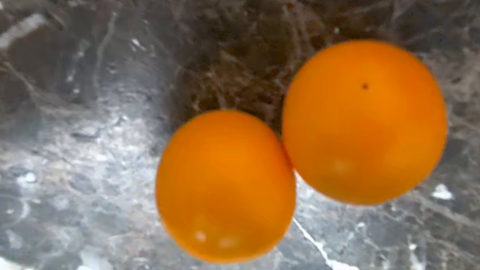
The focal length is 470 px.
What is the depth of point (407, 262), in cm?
13.1
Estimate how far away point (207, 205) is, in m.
0.10
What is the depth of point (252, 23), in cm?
11.3
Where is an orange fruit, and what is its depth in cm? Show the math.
Position in the image: (365, 106)
Opposite edges: (282, 122), (447, 122)
Size in pixels = 447 - 282 = 165 px
True size ≈ 3.2 cm
Depth = focal length × true size / size in pixels = 470 × 3.2 / 165 = 9.1 cm
